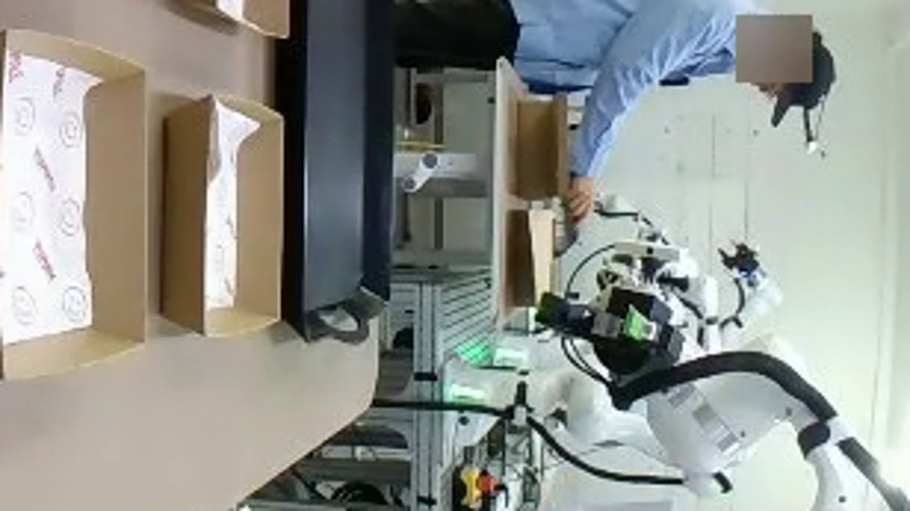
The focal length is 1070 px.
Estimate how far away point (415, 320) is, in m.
2.65
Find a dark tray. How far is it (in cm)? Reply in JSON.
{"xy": [353, 66], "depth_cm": 94.2}
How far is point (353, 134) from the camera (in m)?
0.95
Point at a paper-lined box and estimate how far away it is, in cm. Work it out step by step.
Pixel: (45, 110)
Endpoints: (48, 36), (48, 373)
Size in the image = 373 - 36 = 337 px
Physical size ≈ 15.7 cm
Distance = focal length * physical size / size in the image = 1070 * 15.7 / 337 = 49.8 cm
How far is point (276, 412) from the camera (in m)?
0.86
